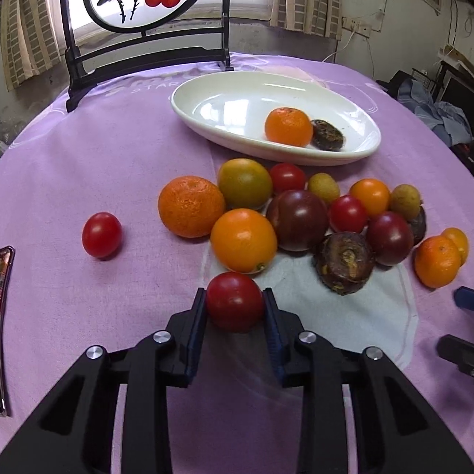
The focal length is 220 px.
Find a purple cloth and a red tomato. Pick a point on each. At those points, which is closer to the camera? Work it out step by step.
Purple cloth: pixel (92, 164), depth ≈ 19.5 cm
Red tomato: pixel (234, 300), depth ≈ 10.1 cm
Comparison: 10.1 < 19.5
Answer: red tomato
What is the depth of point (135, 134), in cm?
22.4
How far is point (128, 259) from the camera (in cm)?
14.0
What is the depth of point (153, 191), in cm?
17.3
